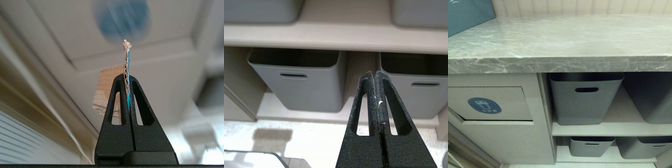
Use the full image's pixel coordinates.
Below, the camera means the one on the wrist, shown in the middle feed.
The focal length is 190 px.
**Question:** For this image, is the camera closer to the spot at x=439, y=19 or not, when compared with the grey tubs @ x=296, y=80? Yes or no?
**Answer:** yes

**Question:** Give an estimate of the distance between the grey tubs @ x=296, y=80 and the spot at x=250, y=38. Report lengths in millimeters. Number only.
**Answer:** 175

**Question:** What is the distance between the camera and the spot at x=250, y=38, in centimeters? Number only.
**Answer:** 43.0

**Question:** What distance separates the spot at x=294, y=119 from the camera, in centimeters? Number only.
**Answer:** 77.1

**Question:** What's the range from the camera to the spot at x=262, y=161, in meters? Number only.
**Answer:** 0.472

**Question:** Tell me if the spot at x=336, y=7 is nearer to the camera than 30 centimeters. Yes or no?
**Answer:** no

